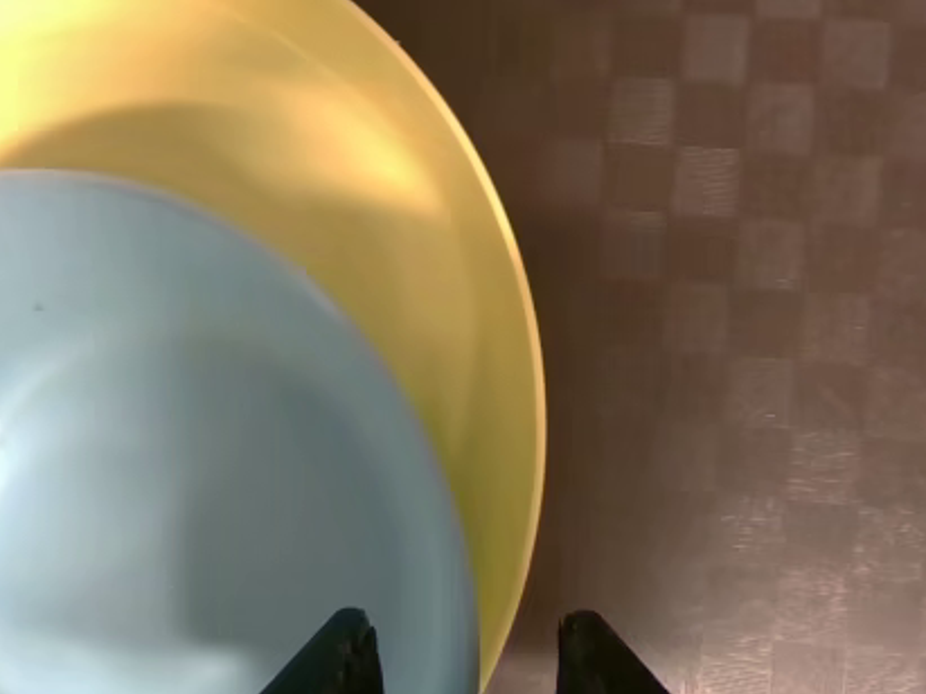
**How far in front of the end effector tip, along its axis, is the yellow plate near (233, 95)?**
6.6 centimeters ahead.

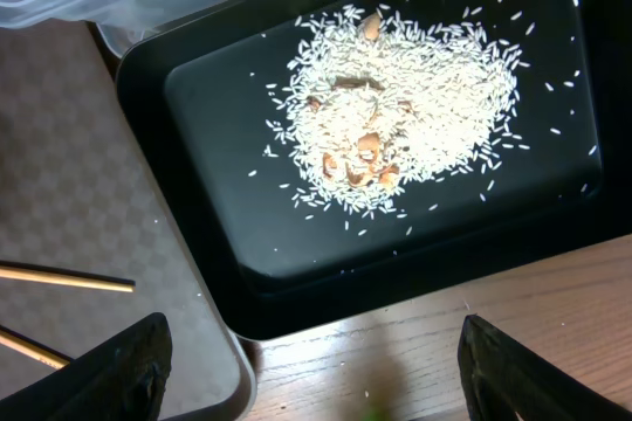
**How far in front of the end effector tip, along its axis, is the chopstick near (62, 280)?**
15.8 centimeters ahead.

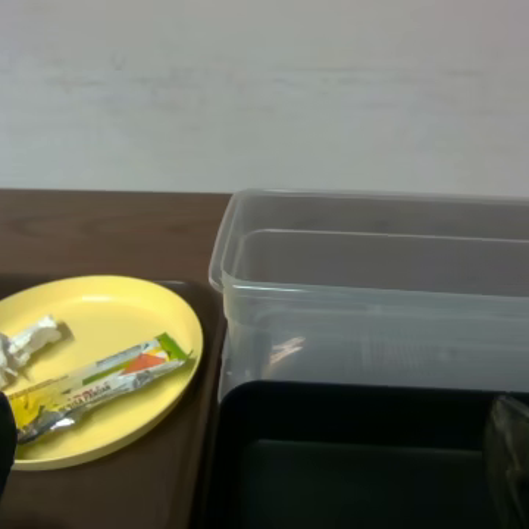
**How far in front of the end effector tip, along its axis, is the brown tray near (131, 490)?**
11.6 centimeters ahead.

